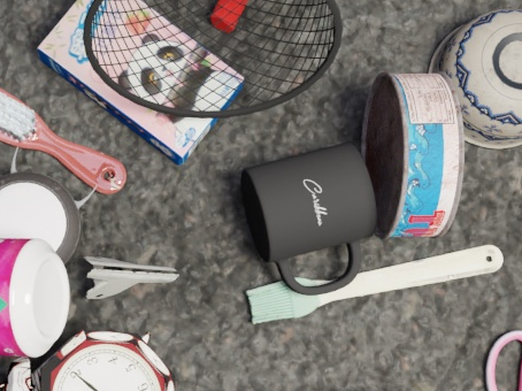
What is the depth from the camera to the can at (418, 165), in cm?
82.4
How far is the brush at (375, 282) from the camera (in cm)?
87.2
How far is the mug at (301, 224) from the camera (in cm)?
84.6
